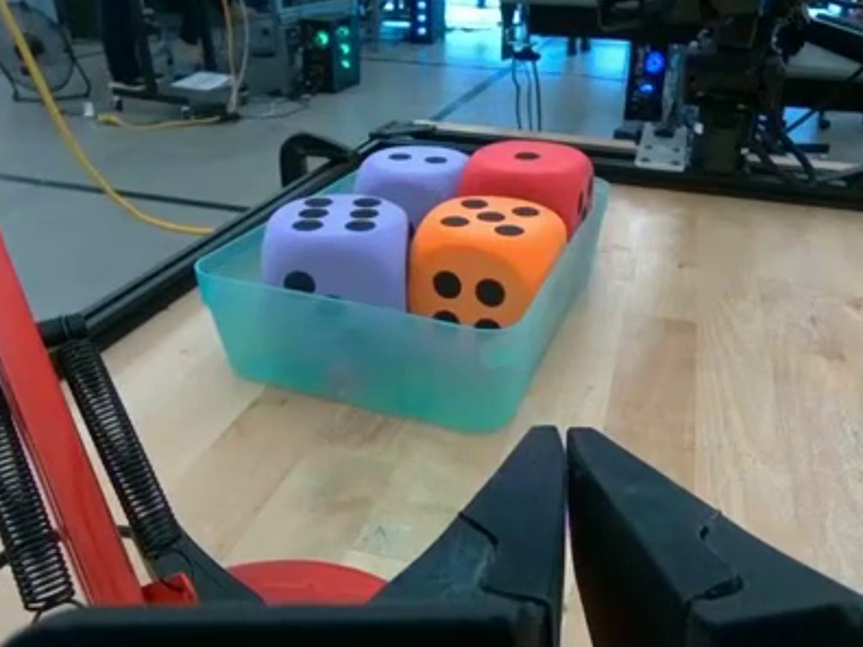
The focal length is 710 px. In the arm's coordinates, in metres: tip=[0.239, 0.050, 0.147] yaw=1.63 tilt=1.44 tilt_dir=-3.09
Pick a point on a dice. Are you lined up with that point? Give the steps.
Dice: pixel (487, 240)
Spot straight below the gripper: below the image
Error right in the image ≈ -0.012 m
Error up in the image ≈ 0.263 m
Image right, in the arm's axes = (cos(yaw), sin(yaw)) = (cos(1.63), sin(1.63)) = (-0.059, 0.998)
Image up, in the arm's axes = (-sin(yaw), cos(yaw)) = (-0.998, -0.059)
Move = error right × image right + error up × image up = -0.012 × (-0.059, 0.998) + 0.263 × (-0.998, -0.059) = (-0.262, -0.027) m
Goal = tip + move = (0.239, 0.050) + (-0.262, -0.027) = (-0.023, 0.023) m
Length of the move = √((-0.262)² + (-0.027)²) = 0.263 m
Lined up (within 0.02 m)? 0.263 ≥ 0.02, so no
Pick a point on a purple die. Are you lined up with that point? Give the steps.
Purple die: pixel (410, 175)
Spot straight below the gripper: below the image
Error right in the image ≈ -0.065 m
Error up in the image ≈ 0.374 m
Image right, in the arm's axes = (cos(yaw), sin(yaw)) = (cos(1.63), sin(1.63)) = (-0.059, 0.998)
Image up, in the arm's axes = (-sin(yaw), cos(yaw)) = (-0.998, -0.059)
Move = error right × image right + error up × image up = -0.065 × (-0.059, 0.998) + 0.374 × (-0.998, -0.059) = (-0.369, -0.087) m
Goal = tip + move = (0.239, 0.050) + (-0.369, -0.087) = (-0.130, -0.037) m
Length of the move = √((-0.369)² + (-0.087)²) = 0.379 m
Lined up (within 0.02 m)? 0.379 ≥ 0.02, so no
